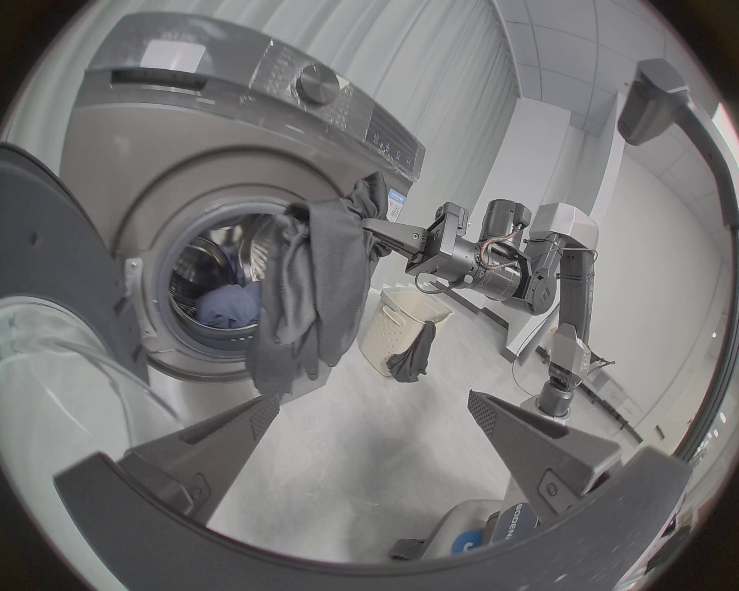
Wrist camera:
**Work out how far the spot at pixel (508,358) is from the camera's viewpoint. Report lengths in cm. Reply in plain English.**
The camera is 158.4 cm from the spot at pixel (508,358).

**What's the range from the camera to the spot at pixel (436,231) in cm? Reply in plain English.**
The spot at pixel (436,231) sits about 20.5 cm away.

**From the camera's point of view, is the spot at pixel (366,321) more than 81 cm away?**
yes

**I want the depth gap: how far behind the spot at pixel (285,139) is the spot at pixel (291,460) in cm? Reply in plain English.**
Approximately 24.4 cm.

**Between the spot at pixel (436,231) and the spot at pixel (531,393), how far is it in cm? Reply in plain English.**
Just about 178.8 cm.

**What's the as-the-crow-flies distance from the spot at pixel (508,358) to the spot at pixel (285,139) in cm? Reply in plain English.**
That's roughly 212.7 cm.

